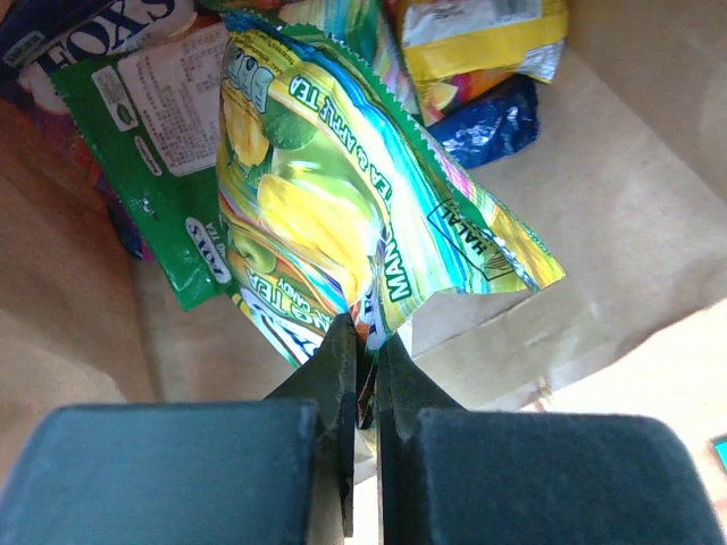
**Question:** From the camera, how far is the spot at [384, 292]? Use a full sentence.
**Answer:** From the viewpoint of this photo, the spot at [384, 292] is 9.7 centimeters away.

**Question:** hey which is further back, the spot at [158, 244] or the spot at [284, 147]
Use a full sentence.
**Answer:** For the spot at [158, 244] versus the spot at [284, 147], the deeper object is the spot at [158, 244].

**Question:** What's the camera's distance to the spot at [397, 116]? Use a full sentence.
**Answer:** The spot at [397, 116] lies at roughly 10.3 centimeters from the camera.

